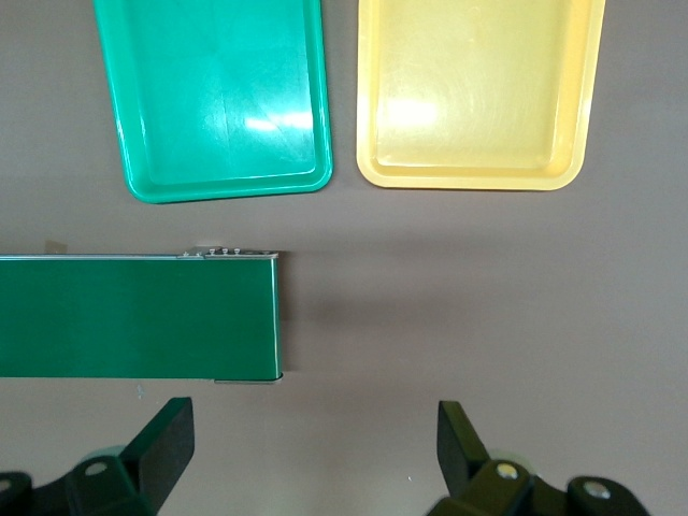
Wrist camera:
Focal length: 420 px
### Judge whether pixel (111, 468) lies more than 6cm away from the camera. Answer yes or no.
yes

### I'm trying to tell which is farther from the camera, pixel (560, 58) or pixel (141, 397).
pixel (141, 397)

### Please determine how far apart pixel (560, 58) and pixel (562, 361) are. Report lengths in centimeters. Leave out the unit.
38.7

### Distance between pixel (382, 161) and pixel (111, 468) please
Report lengths in centimeters. Leave out the unit.
45.1

### What's the distance between pixel (517, 88) and pixel (94, 178)? Report lengths in centimeters. Leave out the unit.
53.7

### Let me know the depth of pixel (562, 361). Report lengths in centimeters. Leave out the unit.
56.5

### What's the range from the camera to pixel (94, 178)? Report lengths in centimeters. Leave out the unit.
52.7

### In this picture, how far from the camera is pixel (382, 161)? Report lengths in centimeters. Leave out the unit.
51.0

